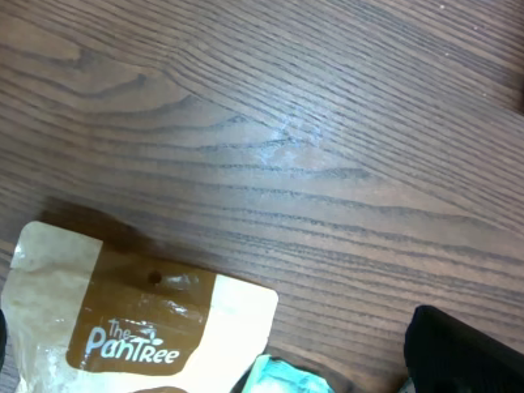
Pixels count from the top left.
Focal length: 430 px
- teleop check: sideways distance from claw to the Pantree pouch at pixel (139, 329) (cm)?
- 3.2 cm to the left
- My camera shows the Pantree pouch at pixel (139, 329); should I move up or down in this frame to point straight at it?
- down
- what is distance of the Pantree pouch at pixel (139, 329) to the camera
(Unit: cm)
- 22.8 cm
